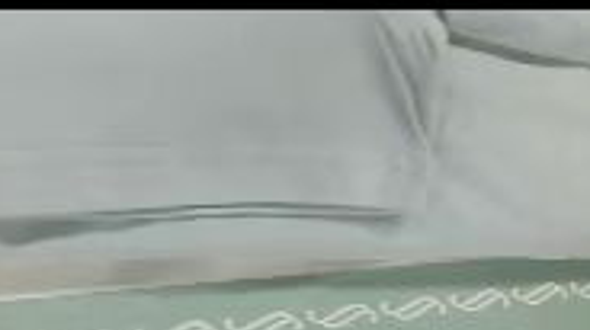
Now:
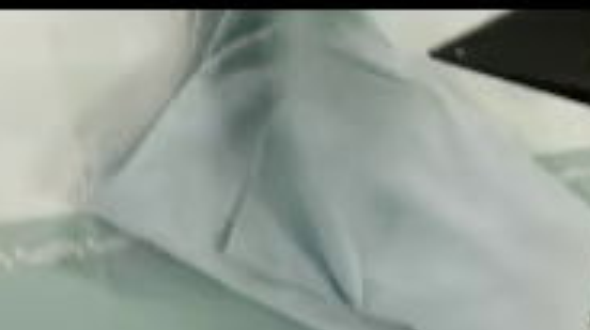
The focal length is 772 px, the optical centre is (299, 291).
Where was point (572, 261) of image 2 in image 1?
out of view
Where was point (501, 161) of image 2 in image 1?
out of view
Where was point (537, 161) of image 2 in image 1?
out of view
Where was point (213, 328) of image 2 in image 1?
out of view
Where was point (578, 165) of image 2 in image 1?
out of view
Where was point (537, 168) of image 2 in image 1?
out of view
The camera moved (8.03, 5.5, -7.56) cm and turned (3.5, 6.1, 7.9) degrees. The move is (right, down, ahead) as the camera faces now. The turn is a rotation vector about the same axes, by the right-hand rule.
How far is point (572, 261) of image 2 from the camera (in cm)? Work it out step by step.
Match in image 1: out of view, so can't triangulate
Estimated depth ≈ 55.6 cm
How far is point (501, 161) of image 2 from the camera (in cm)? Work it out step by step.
Match in image 1: out of view, so can't triangulate
Estimated depth ≈ 53.7 cm
